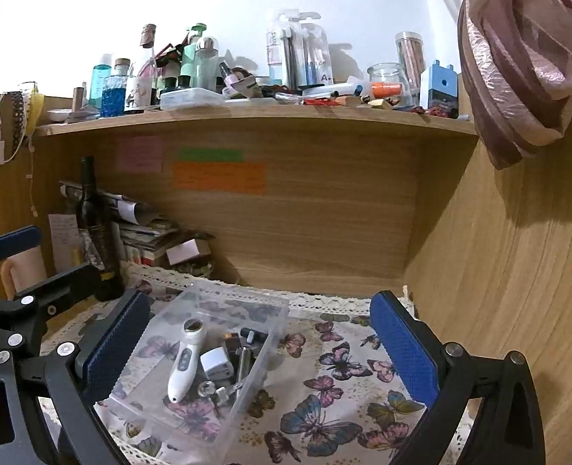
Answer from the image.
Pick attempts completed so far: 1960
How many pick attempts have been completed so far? So far, 1960 pick attempts have been completed.
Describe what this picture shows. A black gripper with blue-padded fingers reaches toward a clear plastic bin of small items on a patterned cloth, beneath a wooden shelf crowded with bottles and other odds and ends.
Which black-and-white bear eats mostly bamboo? The giant panda
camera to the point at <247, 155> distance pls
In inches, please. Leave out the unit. 20.2
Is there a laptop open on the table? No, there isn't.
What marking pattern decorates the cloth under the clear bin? Butterflies
